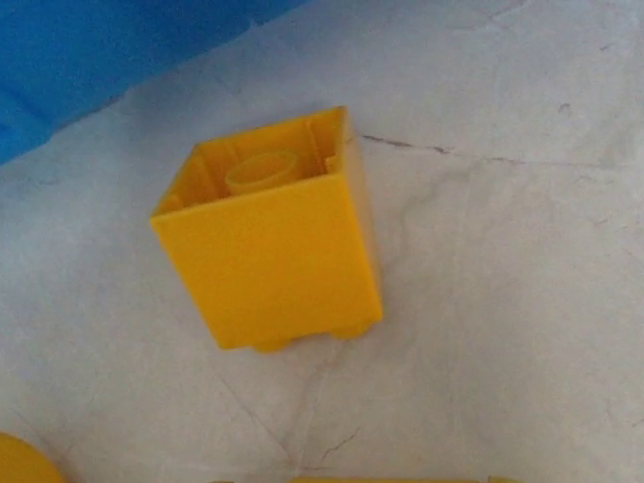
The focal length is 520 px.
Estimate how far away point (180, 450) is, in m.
0.111
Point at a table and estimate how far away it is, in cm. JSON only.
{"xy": [572, 265], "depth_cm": 9.9}
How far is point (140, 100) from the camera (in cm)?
11.6
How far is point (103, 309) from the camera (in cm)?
11.5
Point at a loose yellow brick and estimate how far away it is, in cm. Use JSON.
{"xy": [268, 231], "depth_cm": 8.1}
